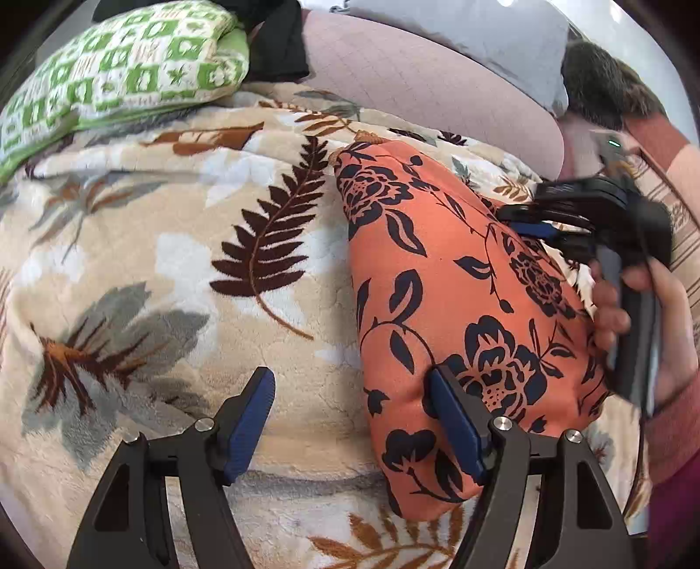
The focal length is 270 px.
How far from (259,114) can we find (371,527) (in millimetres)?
426

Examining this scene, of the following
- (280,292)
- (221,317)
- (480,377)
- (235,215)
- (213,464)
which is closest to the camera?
(213,464)

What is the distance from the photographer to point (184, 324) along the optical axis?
0.133 meters

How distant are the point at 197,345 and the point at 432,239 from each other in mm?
142

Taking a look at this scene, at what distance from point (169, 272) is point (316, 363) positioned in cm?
11.3

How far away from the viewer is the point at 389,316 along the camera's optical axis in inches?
4.84

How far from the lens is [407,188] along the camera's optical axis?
6.25 inches

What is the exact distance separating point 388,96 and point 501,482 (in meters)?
0.478

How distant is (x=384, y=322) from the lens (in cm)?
12.3

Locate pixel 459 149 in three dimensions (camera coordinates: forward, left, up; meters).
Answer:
(0.367, -0.183, 0.251)

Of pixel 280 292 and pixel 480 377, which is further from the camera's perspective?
pixel 280 292

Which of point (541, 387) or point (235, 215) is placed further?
point (235, 215)

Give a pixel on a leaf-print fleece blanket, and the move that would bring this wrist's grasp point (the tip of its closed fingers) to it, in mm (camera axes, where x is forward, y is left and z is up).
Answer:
(175, 263), offset (20, 116, 59)

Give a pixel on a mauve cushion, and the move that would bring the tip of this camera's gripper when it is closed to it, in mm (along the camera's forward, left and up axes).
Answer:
(416, 88), offset (202, -113, 389)

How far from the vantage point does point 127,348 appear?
113mm

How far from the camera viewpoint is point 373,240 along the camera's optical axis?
143 millimetres

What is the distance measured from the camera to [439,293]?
4.95 inches

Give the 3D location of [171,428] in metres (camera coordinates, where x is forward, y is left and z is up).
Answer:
(0.091, 0.080, -0.058)

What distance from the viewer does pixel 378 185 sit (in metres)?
0.162
